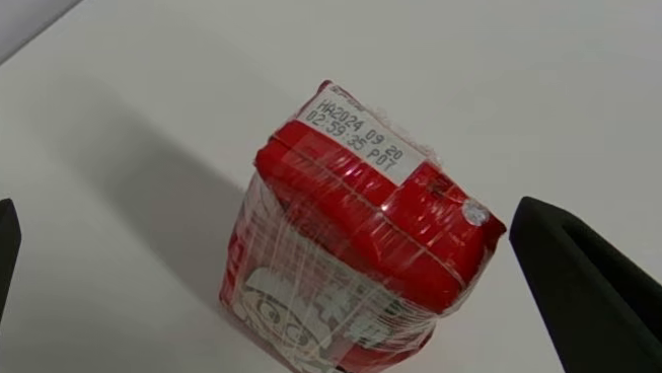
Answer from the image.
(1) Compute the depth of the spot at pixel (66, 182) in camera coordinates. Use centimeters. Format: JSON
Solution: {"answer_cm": 21.5}
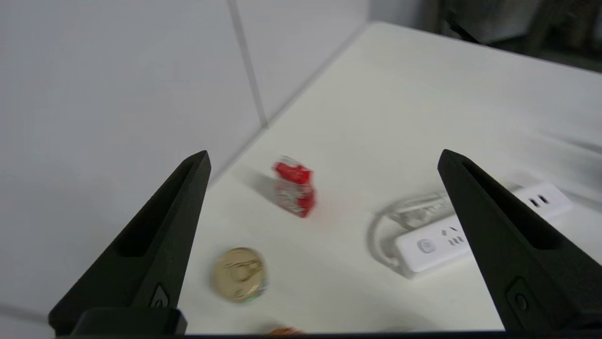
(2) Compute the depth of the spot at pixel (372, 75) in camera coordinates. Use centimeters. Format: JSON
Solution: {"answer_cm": 60.6}
